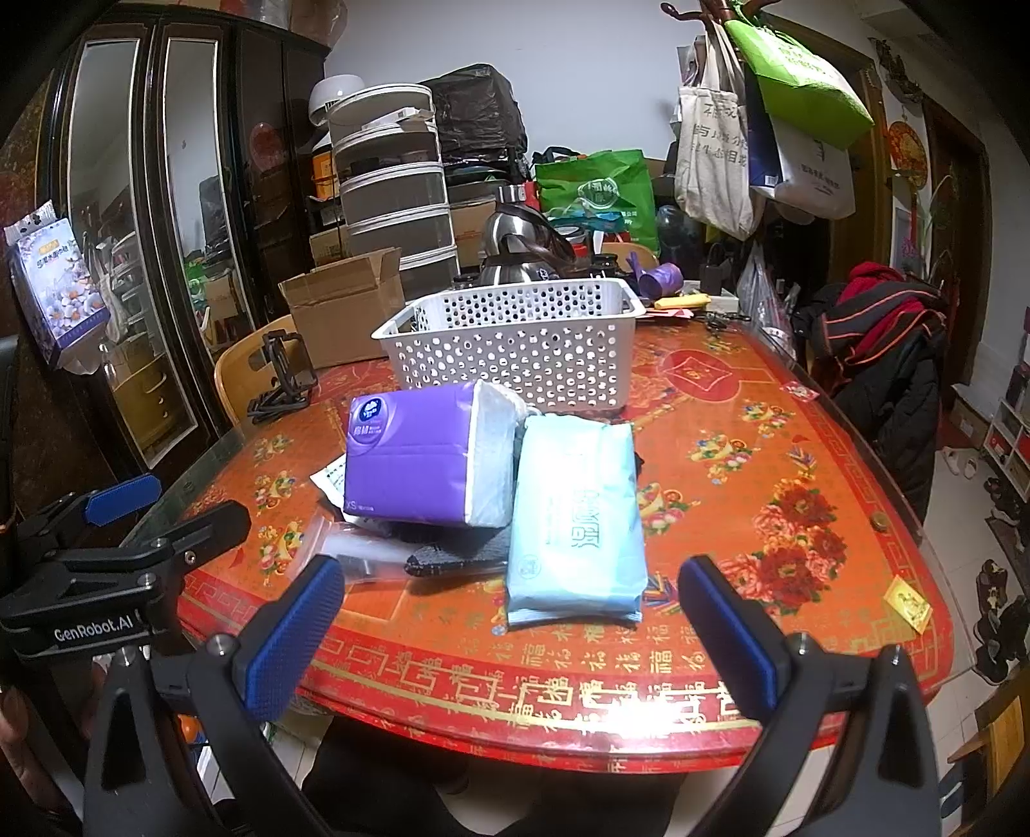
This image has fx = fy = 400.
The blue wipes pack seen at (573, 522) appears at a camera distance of 249 mm.
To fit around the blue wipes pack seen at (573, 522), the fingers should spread 87 mm.
